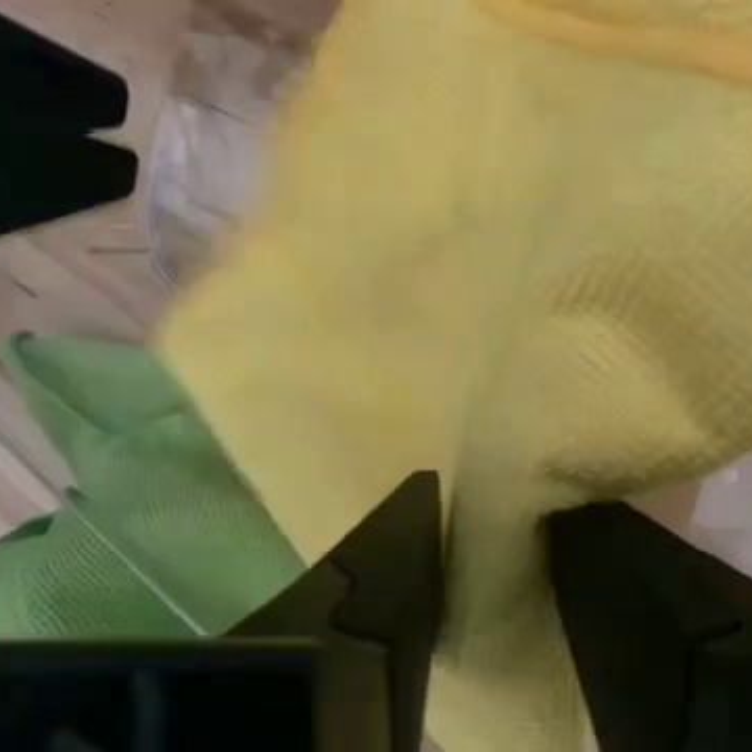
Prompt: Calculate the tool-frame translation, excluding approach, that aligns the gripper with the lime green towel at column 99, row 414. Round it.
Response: Aligning the claw with the lime green towel at column 99, row 414 in the gripper's own frame takes 13 cm to the left and 4 cm down.

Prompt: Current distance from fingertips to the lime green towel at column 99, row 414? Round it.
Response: The distance from the fingertips to the lime green towel at column 99, row 414 is 18 cm.

